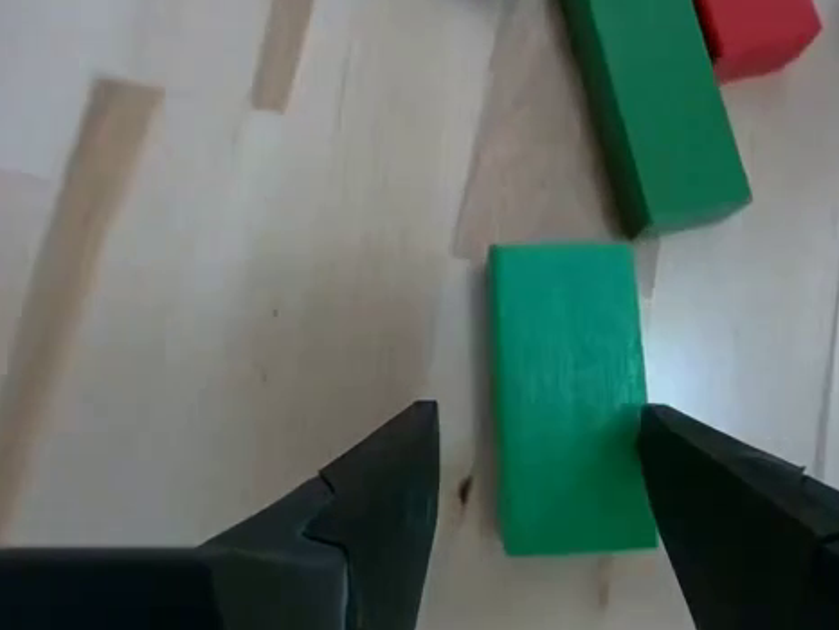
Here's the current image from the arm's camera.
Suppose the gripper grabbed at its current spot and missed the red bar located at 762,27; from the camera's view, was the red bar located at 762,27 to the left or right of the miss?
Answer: Right
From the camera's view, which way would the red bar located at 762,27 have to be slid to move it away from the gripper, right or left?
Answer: Right
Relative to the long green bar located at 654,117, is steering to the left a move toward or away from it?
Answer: Away from
